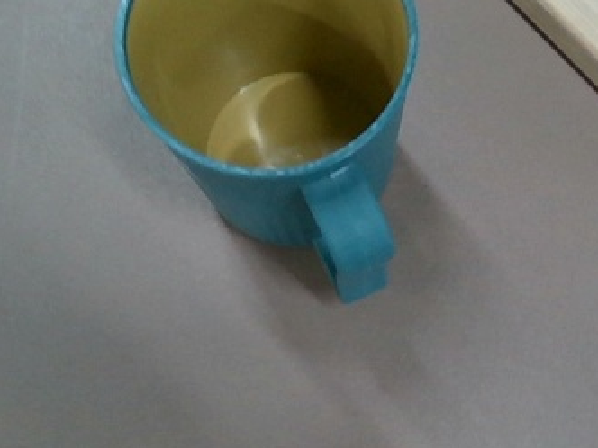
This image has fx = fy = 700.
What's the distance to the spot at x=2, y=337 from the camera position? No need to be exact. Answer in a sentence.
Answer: Along the camera's viewing axis, the spot at x=2, y=337 is 0.28 m out.
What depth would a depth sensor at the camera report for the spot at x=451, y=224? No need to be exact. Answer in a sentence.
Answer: The range from the camera to the spot at x=451, y=224 is 0.27 m.
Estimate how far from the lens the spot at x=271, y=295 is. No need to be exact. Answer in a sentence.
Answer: The scene depth at the spot at x=271, y=295 is 0.27 m.
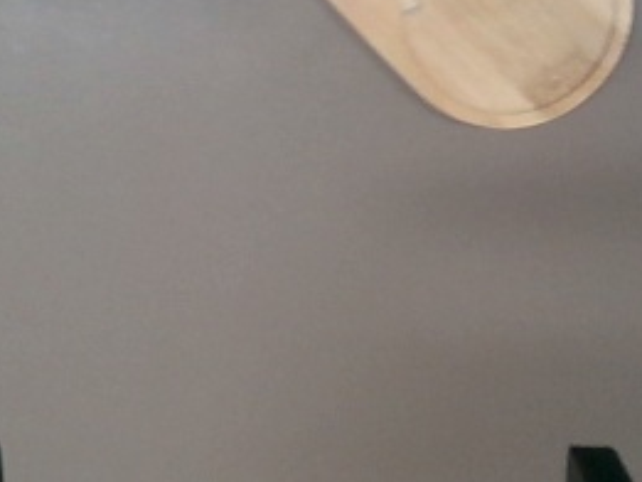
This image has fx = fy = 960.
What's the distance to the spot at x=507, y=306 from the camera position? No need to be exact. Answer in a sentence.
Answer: Along the camera's viewing axis, the spot at x=507, y=306 is 0.57 m out.
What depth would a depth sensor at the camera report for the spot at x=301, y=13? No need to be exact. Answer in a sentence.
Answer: The range from the camera to the spot at x=301, y=13 is 0.53 m.
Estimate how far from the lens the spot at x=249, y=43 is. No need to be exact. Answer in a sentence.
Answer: The scene depth at the spot at x=249, y=43 is 0.54 m.
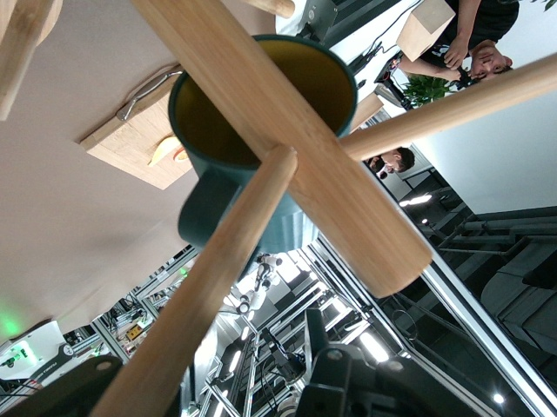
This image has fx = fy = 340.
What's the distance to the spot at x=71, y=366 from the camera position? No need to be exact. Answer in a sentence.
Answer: Along the camera's viewing axis, the spot at x=71, y=366 is 1.06 m out.
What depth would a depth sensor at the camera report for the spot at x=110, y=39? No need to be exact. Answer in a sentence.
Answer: The range from the camera to the spot at x=110, y=39 is 0.33 m.
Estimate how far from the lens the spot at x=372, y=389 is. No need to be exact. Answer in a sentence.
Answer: The scene depth at the spot at x=372, y=389 is 0.11 m.
